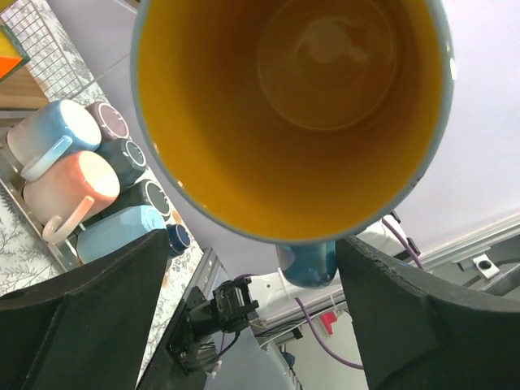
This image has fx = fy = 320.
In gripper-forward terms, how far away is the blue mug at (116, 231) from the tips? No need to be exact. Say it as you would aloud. One hundred sixty-six millimetres.
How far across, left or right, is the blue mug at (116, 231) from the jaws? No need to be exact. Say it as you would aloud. Left one hundred ninety-two millimetres.
